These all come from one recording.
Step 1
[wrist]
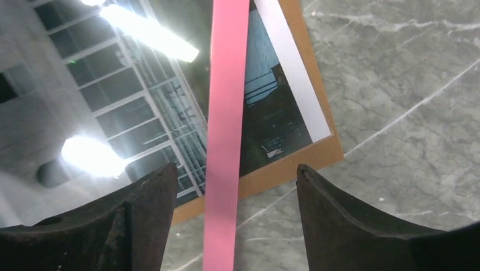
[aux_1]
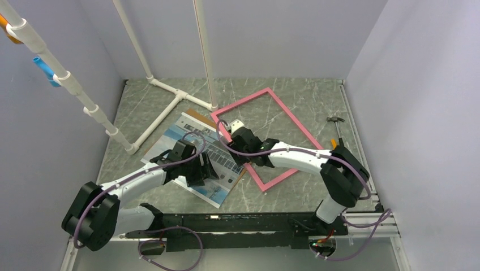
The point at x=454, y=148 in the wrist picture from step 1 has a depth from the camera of 22.1 centimeters.
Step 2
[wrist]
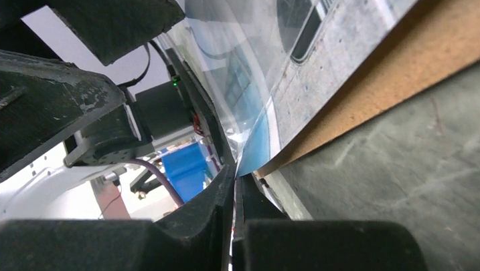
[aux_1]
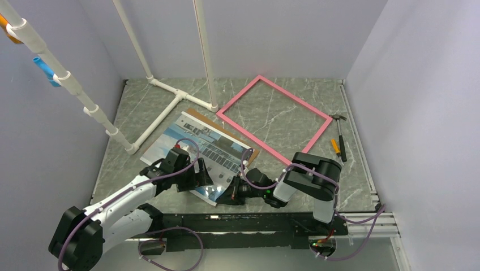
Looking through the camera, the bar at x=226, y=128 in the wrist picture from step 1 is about 16.8 centimeters away.
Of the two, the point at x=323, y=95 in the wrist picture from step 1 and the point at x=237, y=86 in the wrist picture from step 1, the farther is the point at x=323, y=95 in the wrist picture from step 1.
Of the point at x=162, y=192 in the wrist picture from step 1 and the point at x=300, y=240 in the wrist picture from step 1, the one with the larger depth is the point at x=300, y=240 in the wrist picture from step 1.
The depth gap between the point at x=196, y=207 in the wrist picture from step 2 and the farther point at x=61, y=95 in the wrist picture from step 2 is 2.3 centimeters.
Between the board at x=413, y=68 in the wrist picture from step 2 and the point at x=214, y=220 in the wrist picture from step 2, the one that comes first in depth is the board at x=413, y=68 in the wrist picture from step 2.
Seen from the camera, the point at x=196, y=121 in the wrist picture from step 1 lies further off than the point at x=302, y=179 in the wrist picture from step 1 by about 6.2 centimeters.
